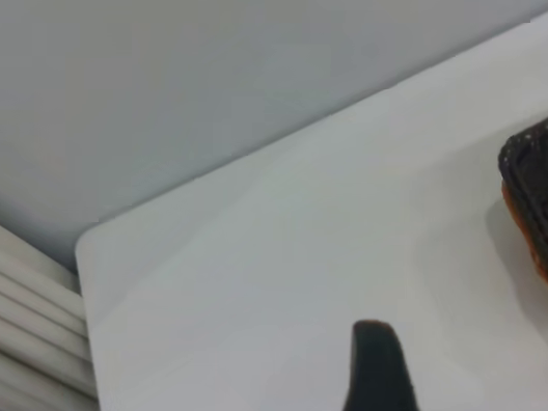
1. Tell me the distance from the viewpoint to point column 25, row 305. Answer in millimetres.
In this image, the depth of point column 25, row 305 is roughly 838 mm.
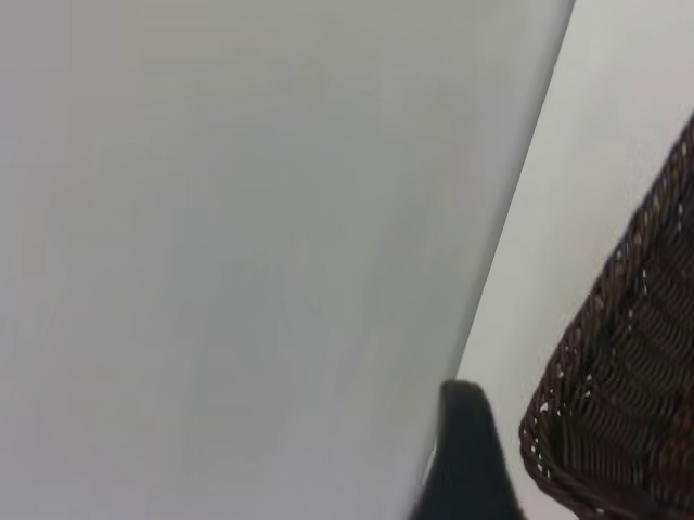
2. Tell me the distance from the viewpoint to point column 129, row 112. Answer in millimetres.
In this image, the depth of point column 129, row 112 is roughly 475 mm.
